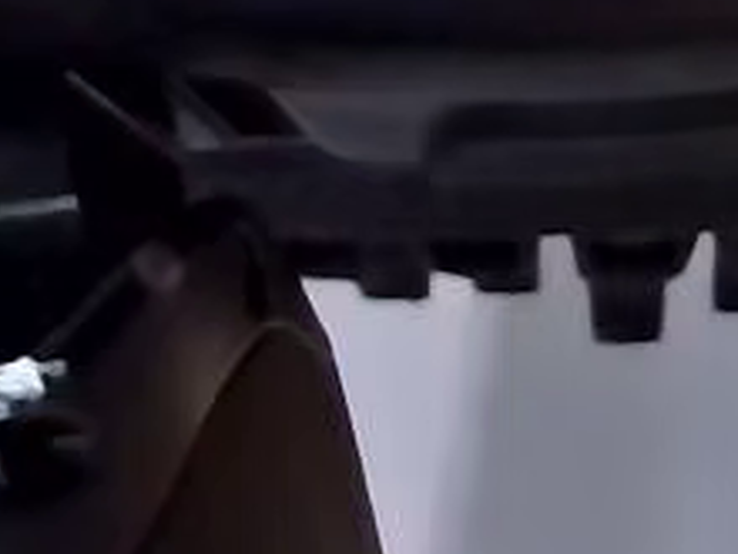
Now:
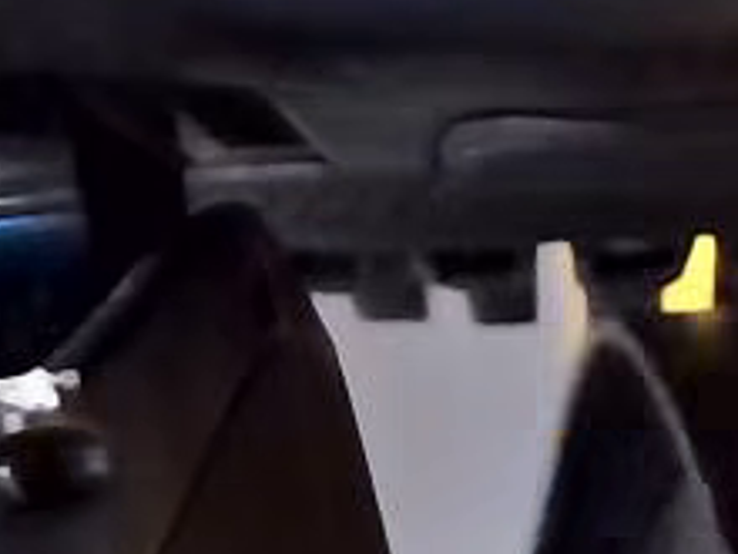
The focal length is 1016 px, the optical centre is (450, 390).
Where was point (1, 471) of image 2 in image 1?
on the gripper
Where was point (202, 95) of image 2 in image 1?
on the gripper
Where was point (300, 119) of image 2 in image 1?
on the gripper
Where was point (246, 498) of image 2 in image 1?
on the gripper
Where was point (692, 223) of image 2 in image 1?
on the gripper
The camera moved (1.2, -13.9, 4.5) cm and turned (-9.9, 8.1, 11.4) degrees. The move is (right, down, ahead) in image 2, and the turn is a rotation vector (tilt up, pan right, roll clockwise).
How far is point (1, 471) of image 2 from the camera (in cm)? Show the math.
Match in image 1: it moves with the camera, so can't triangulate
Depth ~ 5.2 cm
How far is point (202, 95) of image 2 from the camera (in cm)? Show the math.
Match in image 1: it moves with the camera, so can't triangulate
Depth ~ 6.3 cm
